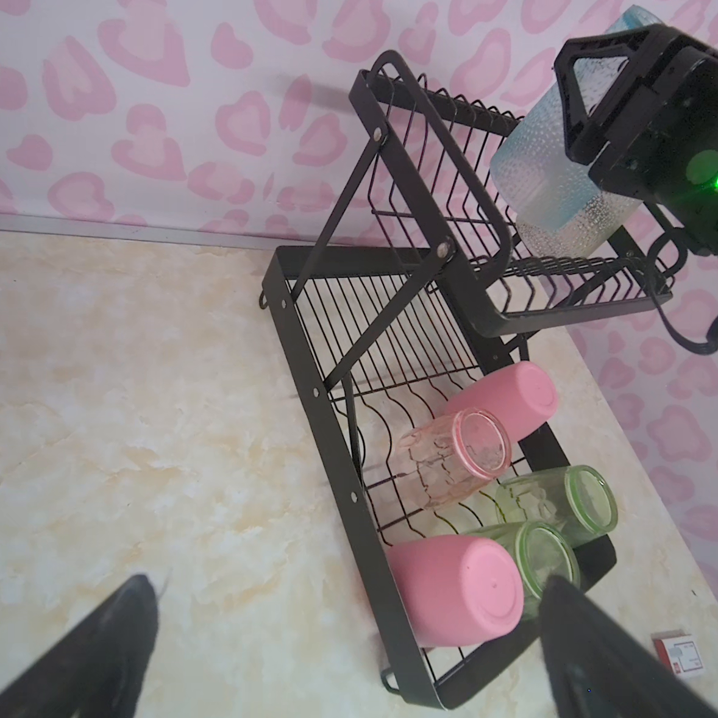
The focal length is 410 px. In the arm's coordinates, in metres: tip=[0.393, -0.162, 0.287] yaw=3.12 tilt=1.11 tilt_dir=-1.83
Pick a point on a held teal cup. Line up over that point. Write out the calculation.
Held teal cup: pixel (542, 184)
Spot straight below the gripper: (176, 643)
Gap right in the picture: about 0.166 m
Gap up in the picture: about 0.258 m
Picture right, in the arm's axes = (cos(yaw), sin(yaw)) = (cos(3.12), sin(3.12)) = (-1.000, 0.022)
Picture up, in the arm's axes = (-sin(yaw), cos(yaw)) = (-0.022, -1.000)
Move = gap right * picture right + gap up * picture up = 0.166 * (-1.000, 0.022) + 0.258 * (-0.022, -1.000) = (-0.172, -0.254) m
New position = tip + move = (0.393, -0.162) + (-0.172, -0.254) = (0.221, -0.416) m
Length of the move = sqrt((-0.172)^2 + (-0.254)^2) = 0.307 m
Lined up already (within 0.02 m)? 0.307 >= 0.02, so no
